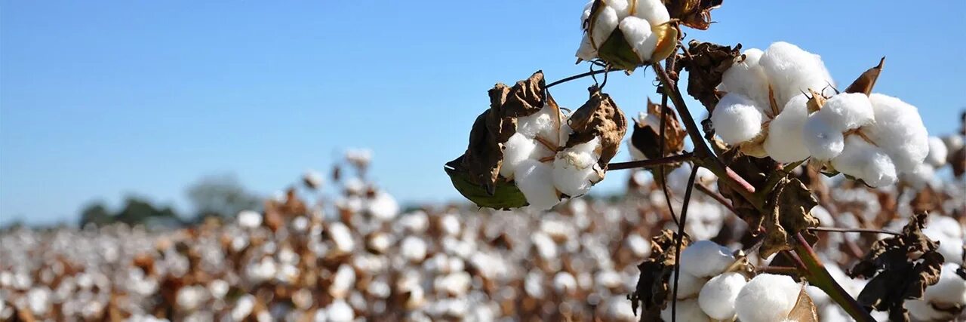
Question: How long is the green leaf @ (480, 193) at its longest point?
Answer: That's around 4cm.

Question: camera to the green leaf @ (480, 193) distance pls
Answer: I'd say 66cm.

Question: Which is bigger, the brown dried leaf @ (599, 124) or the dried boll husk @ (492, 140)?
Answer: The dried boll husk is bigger in reality.

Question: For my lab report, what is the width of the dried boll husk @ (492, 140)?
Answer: Roughly 4cm.

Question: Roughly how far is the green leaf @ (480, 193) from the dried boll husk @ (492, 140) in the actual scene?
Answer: Approximately 3cm.

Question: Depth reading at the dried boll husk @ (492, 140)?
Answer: About 65cm from the camera.

